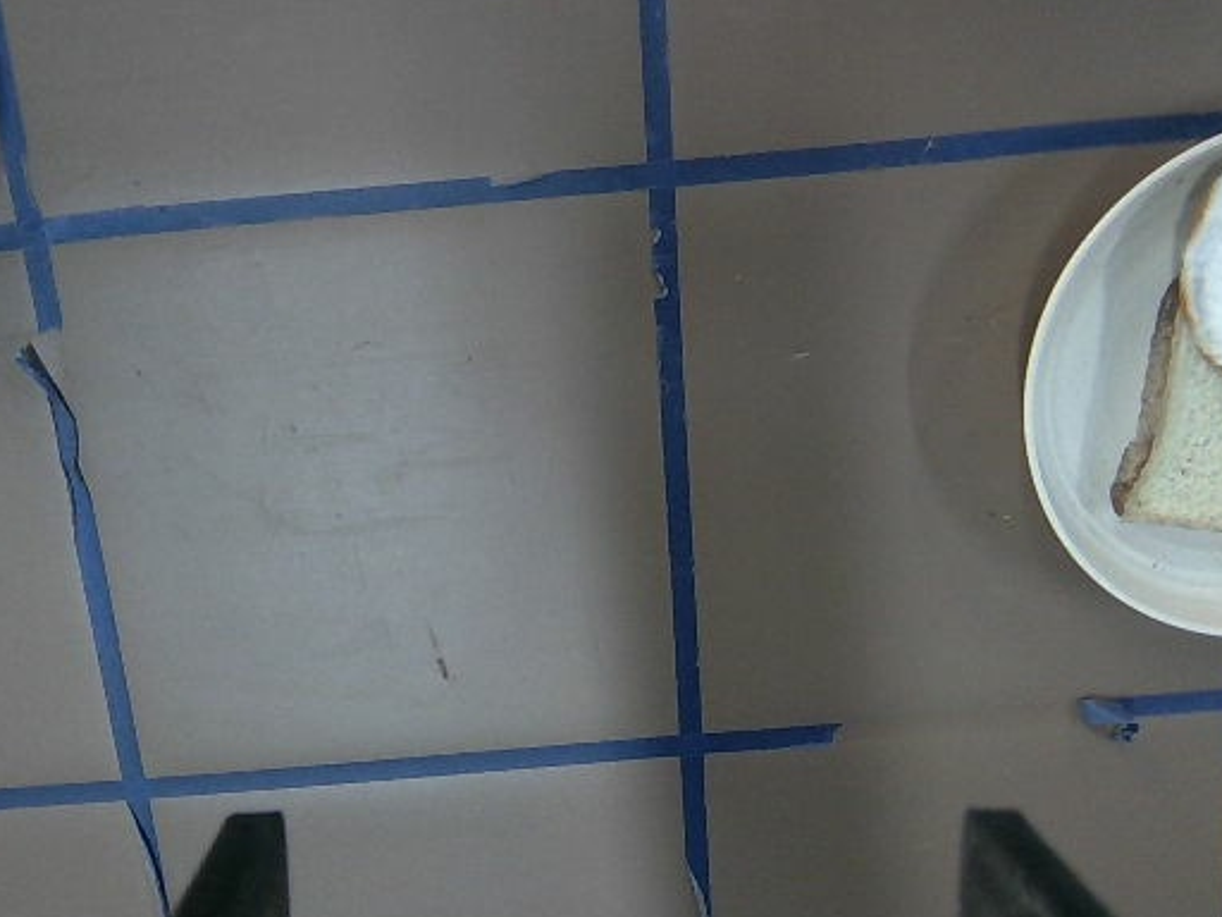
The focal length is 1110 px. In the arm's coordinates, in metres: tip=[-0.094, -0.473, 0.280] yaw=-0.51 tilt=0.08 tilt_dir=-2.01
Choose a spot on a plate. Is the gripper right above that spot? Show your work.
Plate: at (1204, 581)
Going straight down, the gripper lands at: (560, 446)
Gap right in the picture: about 0.258 m
Gap up in the picture: about -0.061 m
Picture right, in the arm's axes = (cos(yaw), sin(yaw)) = (cos(-0.51), sin(-0.51)) = (0.873, -0.488)
Picture up, in the arm's axes = (-sin(yaw), cos(yaw)) = (0.488, 0.873)
Move = gap right * picture right + gap up * picture up = 0.258 * (0.873, -0.488) + (-0.061) * (0.488, 0.873) = (0.195, -0.179) m
Goal = tip + move = (-0.094, -0.473) + (0.195, -0.179) = (0.101, -0.652) m
Length of the move = sqrt(0.195^2 + (-0.179)^2) = 0.265 m
Lined up (within 0.02 m)? 0.265 >= 0.02, so no
